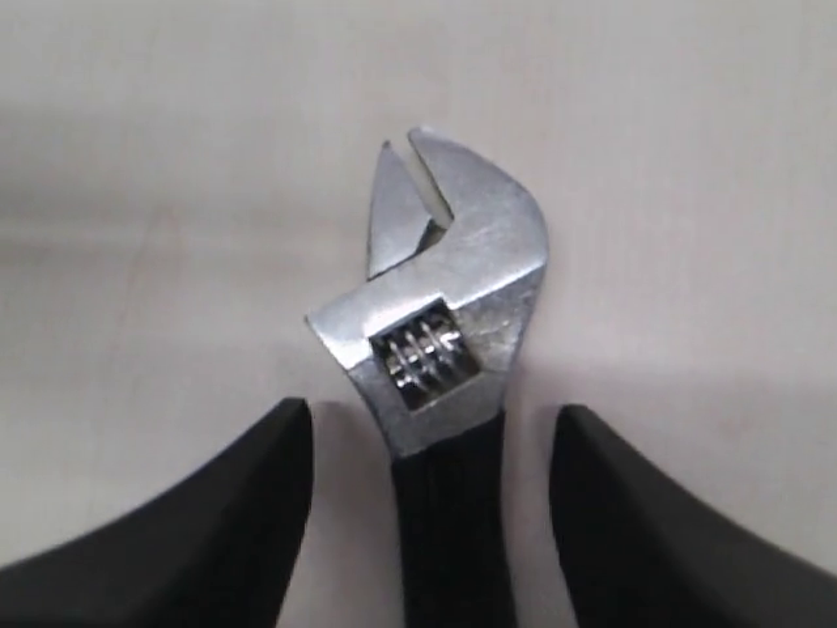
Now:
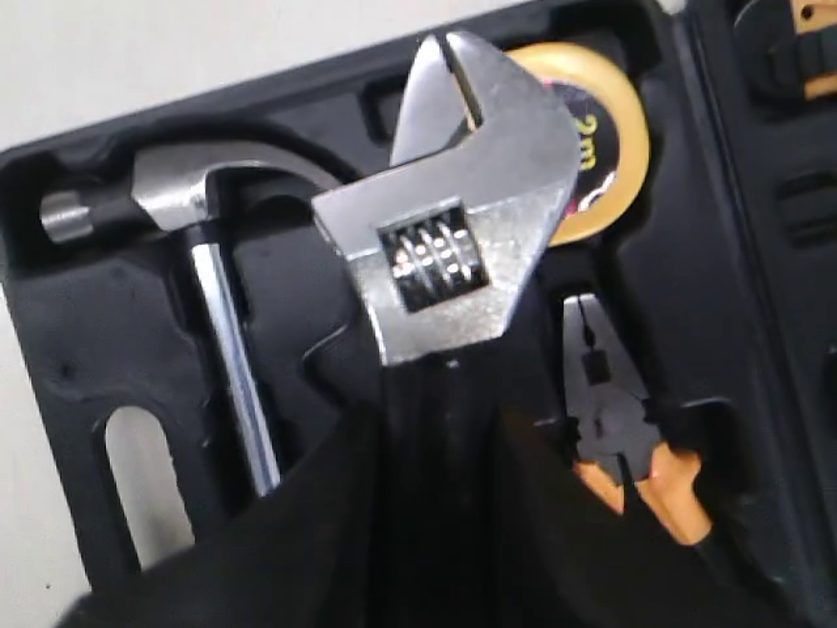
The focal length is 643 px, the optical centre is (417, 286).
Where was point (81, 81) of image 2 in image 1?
out of view
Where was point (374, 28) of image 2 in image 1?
out of view
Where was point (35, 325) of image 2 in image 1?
out of view
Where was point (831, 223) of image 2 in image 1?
out of view
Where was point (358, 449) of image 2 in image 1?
on the gripper
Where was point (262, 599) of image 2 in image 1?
on the gripper
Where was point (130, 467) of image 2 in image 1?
out of view
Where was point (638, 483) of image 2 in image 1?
out of view
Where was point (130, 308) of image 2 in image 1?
out of view
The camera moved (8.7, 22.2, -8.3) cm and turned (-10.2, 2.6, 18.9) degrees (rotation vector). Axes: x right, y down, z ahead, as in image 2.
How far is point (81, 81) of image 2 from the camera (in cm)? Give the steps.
Match in image 1: out of view, so can't triangulate
Depth by eye ≈ 22.0 cm
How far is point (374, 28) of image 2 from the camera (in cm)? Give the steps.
Match in image 1: out of view, so can't triangulate
Depth by eye ≈ 21.4 cm
